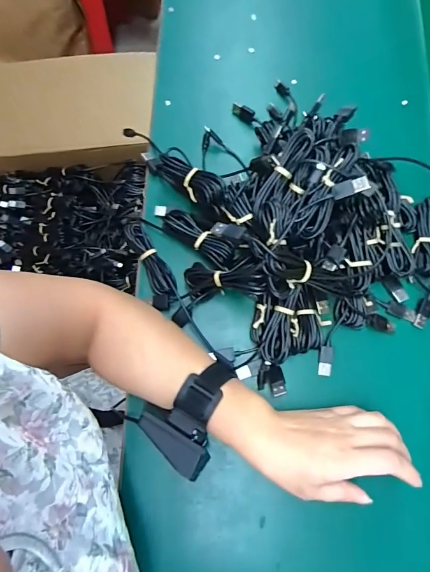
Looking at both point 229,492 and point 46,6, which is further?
point 46,6

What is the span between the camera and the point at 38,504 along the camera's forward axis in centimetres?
23.4

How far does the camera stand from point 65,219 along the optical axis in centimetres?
73.0

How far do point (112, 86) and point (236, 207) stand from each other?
515mm

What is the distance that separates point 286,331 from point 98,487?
0.207m

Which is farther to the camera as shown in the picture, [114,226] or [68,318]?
[114,226]

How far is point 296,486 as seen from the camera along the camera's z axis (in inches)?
11.80

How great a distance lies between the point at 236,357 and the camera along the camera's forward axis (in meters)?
0.389

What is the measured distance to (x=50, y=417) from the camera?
0.267 m

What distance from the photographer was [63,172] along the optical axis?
2.559ft

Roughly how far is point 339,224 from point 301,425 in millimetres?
196

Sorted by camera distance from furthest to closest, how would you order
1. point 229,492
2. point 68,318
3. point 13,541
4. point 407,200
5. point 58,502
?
point 407,200, point 229,492, point 68,318, point 58,502, point 13,541

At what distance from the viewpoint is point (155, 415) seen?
0.339m

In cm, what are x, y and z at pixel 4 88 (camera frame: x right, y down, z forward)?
(-42.7, -40.1, 75.9)

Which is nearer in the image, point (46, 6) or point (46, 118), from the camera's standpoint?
point (46, 118)

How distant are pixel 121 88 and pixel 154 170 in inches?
15.53

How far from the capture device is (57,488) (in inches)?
9.61

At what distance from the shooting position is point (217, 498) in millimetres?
353

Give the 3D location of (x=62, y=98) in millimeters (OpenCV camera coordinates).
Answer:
(-302, -371, 739)

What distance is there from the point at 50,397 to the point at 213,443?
17.5 cm

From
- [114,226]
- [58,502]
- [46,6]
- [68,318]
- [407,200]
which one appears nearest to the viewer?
[58,502]

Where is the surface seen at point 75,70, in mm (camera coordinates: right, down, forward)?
(-274, -425, 734)

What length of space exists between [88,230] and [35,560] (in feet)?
2.040
